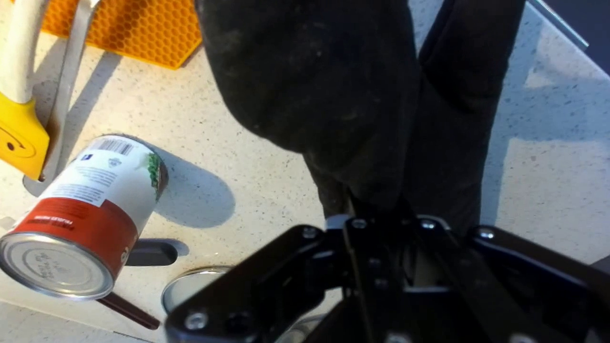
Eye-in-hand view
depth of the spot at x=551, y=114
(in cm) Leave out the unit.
25.7

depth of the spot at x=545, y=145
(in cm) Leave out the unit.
27.3

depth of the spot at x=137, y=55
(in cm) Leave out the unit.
24.0

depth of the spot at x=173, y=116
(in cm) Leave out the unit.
27.9

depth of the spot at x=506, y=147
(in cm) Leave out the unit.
27.7

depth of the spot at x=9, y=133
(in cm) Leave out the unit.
26.6

